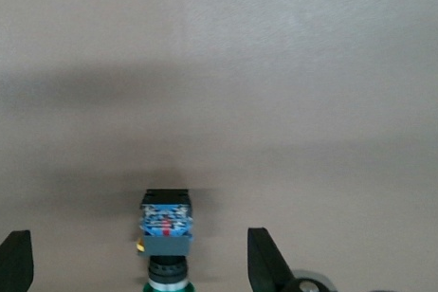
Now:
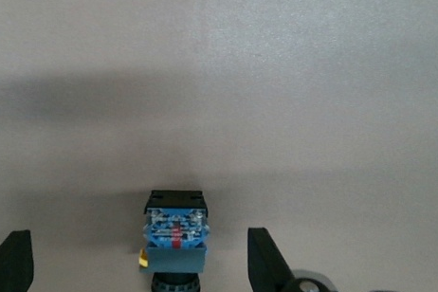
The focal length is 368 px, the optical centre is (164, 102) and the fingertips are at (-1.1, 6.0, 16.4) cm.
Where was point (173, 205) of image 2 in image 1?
[163, 201]
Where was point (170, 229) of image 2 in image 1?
[161, 221]
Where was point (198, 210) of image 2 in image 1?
[183, 206]
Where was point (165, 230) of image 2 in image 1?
[157, 222]
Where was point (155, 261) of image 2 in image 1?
[149, 246]
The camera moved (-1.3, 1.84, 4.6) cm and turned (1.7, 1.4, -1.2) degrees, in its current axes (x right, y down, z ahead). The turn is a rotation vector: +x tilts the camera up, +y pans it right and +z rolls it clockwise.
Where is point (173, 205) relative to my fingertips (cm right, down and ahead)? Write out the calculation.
Same point in image 1: (163, 201)
Lens distortion: small
With the camera's turn undone = (163, 201) rotated by (-1.7, -1.4, 1.2) degrees = (152, 213)
Parallax in x = 152 − 173 = -21 px
Pixels from centre = 152 − 164 = -12 px
Depth = (focal length × move right − pixels from centre × move ahead) ÷ parallax = (368 × (-1.3) − (-12) × 4.6) ÷ (-21) = (-478.4 − (-55.2)) ÷ (-21) = -423.2 ÷ (-21) = 20.2 cm
Right of the camera = (x − centre x) × depth ÷ focal length = (173 − 164) × 20.2 ÷ 368 = 0.5 cm
Down from the camera = (y − centre y) × depth ÷ focal length = (205 − 102) × 20.2 ÷ 368 = 5.7 cm
From the fingertips = (right, down, depth) − fingertips = (0.5, 5.7, 20.2) − (-1.1, 6.0, 16.4) = (1.6, -0.3, 3.8) cm
Would the fingertips close on that exact spot? no
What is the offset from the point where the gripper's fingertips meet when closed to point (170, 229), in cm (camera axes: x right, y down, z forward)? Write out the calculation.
Same point in image 1: (161, 221)
Lens distortion: small
With the camera's turn undone = (161, 221) rotated by (-1.7, -1.4, 1.2) degrees = (149, 233)
Parallax in x = 149 − 170 = -21 px
Pixels from centre = 149 − 164 = -15 px
Depth = (focal length × move right − pixels from centre × move ahead) ÷ parallax = (368 × (-1.3) − (-15) × 4.6) ÷ (-21) = (-478.4 − (-69)) ÷ (-21) = -409.4 ÷ (-21) = 19.5 cm
Right of the camera = (x − centre x) × depth ÷ focal length = (170 − 164) × 19.5 ÷ 368 = 0.3 cm
Down from the camera = (y − centre y) × depth ÷ focal length = (229 − 102) × 19.5 ÷ 368 = 6.7 cm
From the fingertips = (right, down, depth) − fingertips = (0.3, 6.7, 19.5) − (-1.1, 6.0, 16.4) = (1.4, 0.7, 3.1) cm
Would the fingertips close on that exact spot? no
